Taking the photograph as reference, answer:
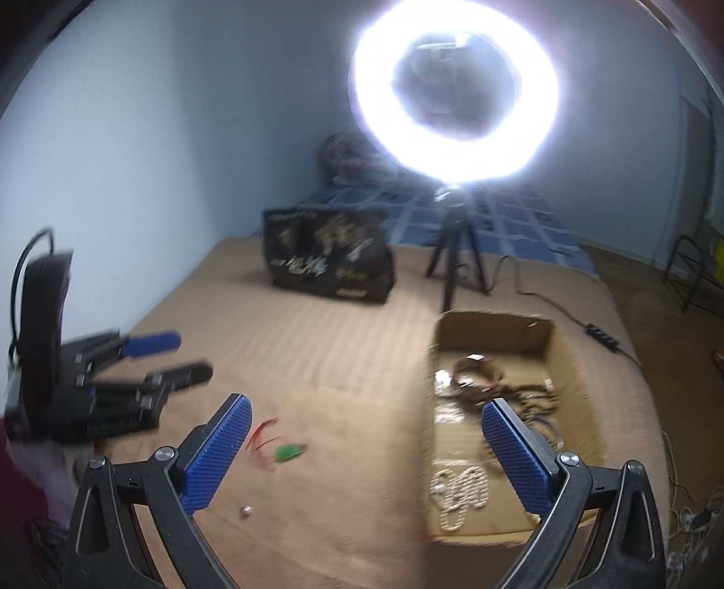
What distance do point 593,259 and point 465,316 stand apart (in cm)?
155.6

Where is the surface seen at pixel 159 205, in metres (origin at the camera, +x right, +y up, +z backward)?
(-0.475, 0.251, -0.477)

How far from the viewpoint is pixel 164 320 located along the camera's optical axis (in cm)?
47.1

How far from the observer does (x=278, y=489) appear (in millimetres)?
238

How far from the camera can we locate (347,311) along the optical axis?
45.7cm

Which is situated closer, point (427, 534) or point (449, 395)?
point (427, 534)

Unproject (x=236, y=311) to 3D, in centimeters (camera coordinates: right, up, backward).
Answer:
(-23.7, 0.7, -47.9)

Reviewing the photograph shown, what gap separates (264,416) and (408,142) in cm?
40.4

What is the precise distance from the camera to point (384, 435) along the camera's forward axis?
0.931 feet

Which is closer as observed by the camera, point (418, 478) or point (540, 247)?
point (418, 478)

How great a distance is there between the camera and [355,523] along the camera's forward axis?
21.0 centimetres

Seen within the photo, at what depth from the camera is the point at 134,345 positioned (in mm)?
183

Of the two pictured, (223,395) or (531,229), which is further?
(531,229)

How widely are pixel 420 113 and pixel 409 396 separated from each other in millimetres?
373

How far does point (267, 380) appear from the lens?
1.160 feet

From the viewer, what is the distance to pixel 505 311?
1.419ft

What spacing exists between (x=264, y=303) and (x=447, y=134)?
41.1cm
